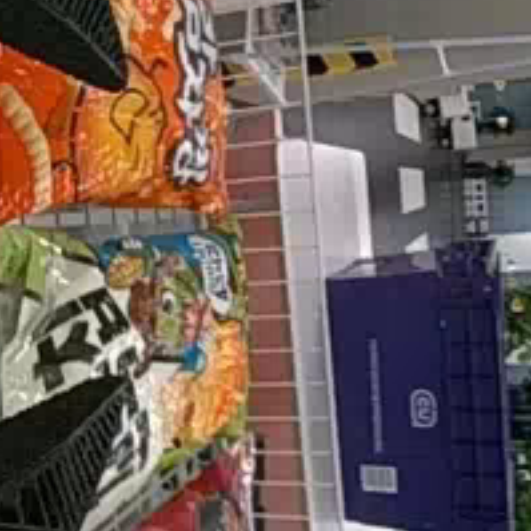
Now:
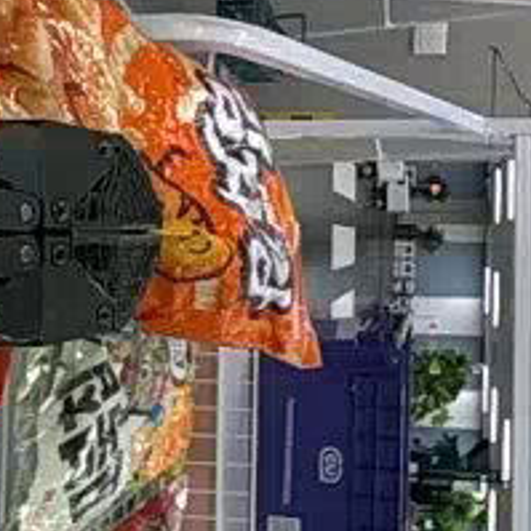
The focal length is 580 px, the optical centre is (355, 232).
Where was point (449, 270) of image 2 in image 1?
[523, 205]
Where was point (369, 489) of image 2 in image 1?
[469, 431]
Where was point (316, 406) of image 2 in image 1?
[402, 346]
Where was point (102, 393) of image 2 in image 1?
[100, 333]
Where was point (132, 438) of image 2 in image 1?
[160, 394]
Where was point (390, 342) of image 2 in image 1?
[480, 269]
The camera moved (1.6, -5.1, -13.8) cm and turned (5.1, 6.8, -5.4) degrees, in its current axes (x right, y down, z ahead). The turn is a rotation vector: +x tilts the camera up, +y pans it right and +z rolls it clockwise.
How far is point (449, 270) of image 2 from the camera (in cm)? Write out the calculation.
Match in image 1: (523, 205)
Lens distortion: small
Without the rotation = (523, 205) rotated by (-5.1, -6.8, 5.4) degrees = (450, 269)
Parallax in x = 450 - 449 = 1 px, too small to triangulate
Depth ≈ 978.7 cm
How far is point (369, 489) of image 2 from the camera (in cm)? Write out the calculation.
Match in image 1: (469, 431)
Lens distortion: small
Without the rotation = (469, 431) rotated by (-5.1, -6.8, 5.4) degrees = (380, 494)
Parallax in x = 380 - 369 = 11 px
Pixels from centre = 380 - 355 = 25 px
Depth = (focal length × move right - pixels from centre × move ahead) / parallax = (580 × 1.6 - 25 × (-13.8)) / 11 = (928 - (-345)) / 11 = 1273 / 11 = 115.7 cm
